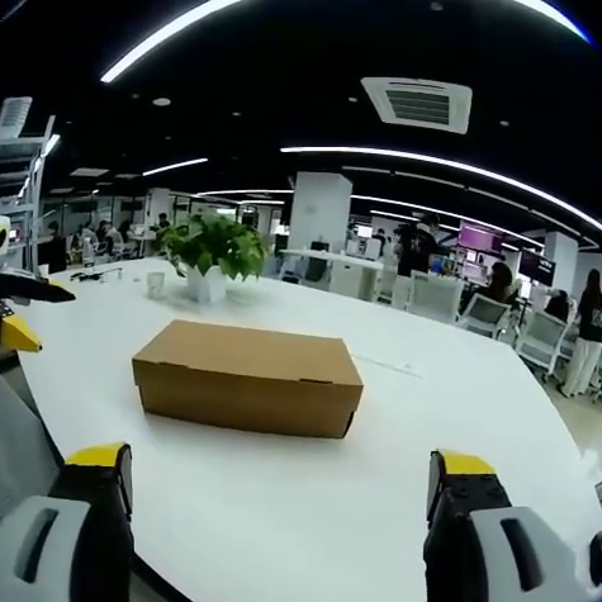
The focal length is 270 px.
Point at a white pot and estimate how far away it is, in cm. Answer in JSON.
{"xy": [208, 288], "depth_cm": 86.4}
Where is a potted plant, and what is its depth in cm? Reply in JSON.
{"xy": [213, 250], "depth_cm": 78.7}
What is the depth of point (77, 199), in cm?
456.3
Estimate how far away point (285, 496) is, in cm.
24.7
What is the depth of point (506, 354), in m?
0.721
